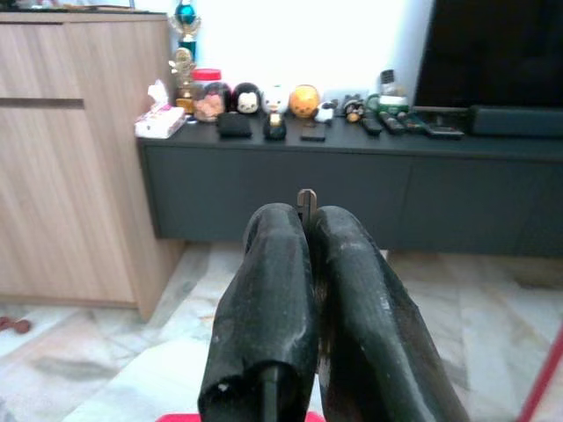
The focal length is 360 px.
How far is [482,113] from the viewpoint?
1.015 metres

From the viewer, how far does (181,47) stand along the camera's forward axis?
119.4 centimetres

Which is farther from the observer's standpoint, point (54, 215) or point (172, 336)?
point (172, 336)

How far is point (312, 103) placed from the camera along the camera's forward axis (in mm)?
1179

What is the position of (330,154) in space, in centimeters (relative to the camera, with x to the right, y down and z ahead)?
(14.2, -14.3, 95.9)

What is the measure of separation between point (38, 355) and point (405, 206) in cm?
113.5

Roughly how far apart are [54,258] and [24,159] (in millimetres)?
303

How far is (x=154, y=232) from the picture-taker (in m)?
1.126

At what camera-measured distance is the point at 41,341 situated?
1044mm

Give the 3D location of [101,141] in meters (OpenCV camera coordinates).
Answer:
(-0.422, -0.157, 0.841)

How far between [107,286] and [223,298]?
1.115 m

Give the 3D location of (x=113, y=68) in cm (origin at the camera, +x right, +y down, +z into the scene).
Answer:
(-40.7, -34.3, 86.7)

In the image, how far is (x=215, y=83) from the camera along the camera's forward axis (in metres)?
1.119

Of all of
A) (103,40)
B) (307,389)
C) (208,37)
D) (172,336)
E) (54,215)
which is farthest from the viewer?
(208,37)

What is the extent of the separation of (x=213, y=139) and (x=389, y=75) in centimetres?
66.5

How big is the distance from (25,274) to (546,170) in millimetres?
1496

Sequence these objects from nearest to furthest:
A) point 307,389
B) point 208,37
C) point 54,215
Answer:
point 307,389
point 54,215
point 208,37

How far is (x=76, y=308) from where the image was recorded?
1.157 m

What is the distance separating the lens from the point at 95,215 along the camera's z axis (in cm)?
92.0

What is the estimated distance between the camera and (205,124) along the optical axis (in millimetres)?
1110

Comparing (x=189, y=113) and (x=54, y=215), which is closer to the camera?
(x=54, y=215)

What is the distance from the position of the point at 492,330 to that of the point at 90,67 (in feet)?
4.370

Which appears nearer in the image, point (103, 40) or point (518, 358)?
point (103, 40)
